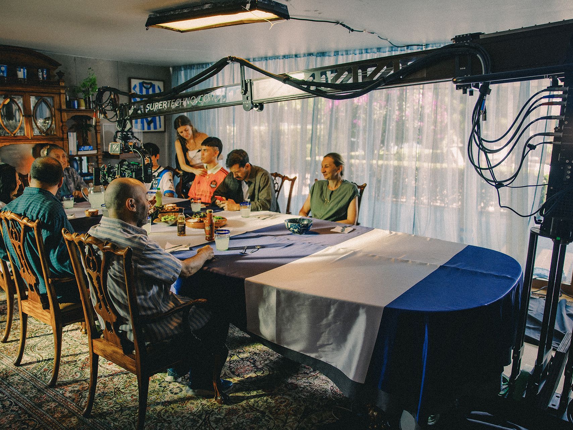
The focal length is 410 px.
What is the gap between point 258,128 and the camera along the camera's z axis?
221 inches

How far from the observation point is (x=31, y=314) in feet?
8.00

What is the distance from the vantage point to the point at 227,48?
4547 mm

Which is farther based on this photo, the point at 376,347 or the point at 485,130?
the point at 485,130

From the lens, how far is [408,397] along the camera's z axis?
157 centimetres

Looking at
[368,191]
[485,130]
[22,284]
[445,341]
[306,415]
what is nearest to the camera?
[445,341]

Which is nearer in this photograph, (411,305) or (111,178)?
(411,305)

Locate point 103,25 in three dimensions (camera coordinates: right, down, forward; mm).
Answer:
(-1570, -1629, 3501)

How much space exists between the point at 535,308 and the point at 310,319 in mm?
2508

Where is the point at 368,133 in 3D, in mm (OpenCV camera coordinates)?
(912, -911, 4607)

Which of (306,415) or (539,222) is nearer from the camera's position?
(539,222)

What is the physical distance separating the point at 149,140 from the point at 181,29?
3717 millimetres

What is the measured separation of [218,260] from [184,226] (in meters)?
0.59

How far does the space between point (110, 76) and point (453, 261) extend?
17.5 feet

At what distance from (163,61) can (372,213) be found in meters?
3.65

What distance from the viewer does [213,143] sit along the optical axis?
3883 millimetres

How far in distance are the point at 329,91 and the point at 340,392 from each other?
1.57 metres

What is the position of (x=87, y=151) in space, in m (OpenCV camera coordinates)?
(-2.57, -0.82, 5.25)

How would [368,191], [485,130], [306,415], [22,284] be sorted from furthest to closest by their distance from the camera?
[368,191] → [485,130] → [22,284] → [306,415]

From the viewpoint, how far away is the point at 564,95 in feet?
5.05

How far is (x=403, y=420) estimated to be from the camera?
1727mm

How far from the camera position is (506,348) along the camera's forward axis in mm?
1781

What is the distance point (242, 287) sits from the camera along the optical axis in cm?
189
